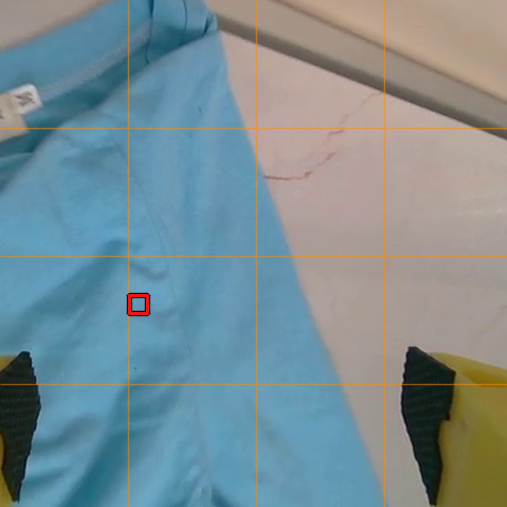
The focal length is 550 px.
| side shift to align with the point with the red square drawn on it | Left: 1.3 in. |
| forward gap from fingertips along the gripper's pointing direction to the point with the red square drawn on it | 4.4 in. |
